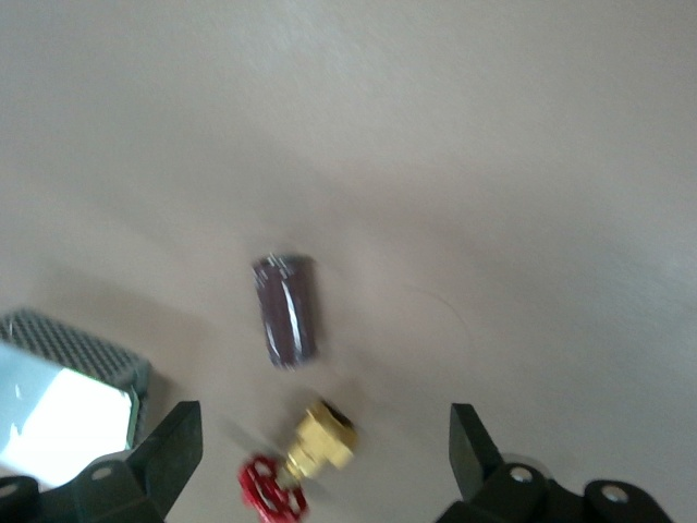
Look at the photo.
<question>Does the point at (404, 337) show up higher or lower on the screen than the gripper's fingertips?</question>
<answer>higher</answer>
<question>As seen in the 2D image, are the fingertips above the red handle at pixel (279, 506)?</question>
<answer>yes</answer>
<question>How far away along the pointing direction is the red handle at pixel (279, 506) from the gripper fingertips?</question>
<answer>9.0 cm</answer>
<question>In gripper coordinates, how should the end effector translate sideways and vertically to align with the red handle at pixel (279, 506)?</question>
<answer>3.5 cm left, 9.6 cm down</answer>
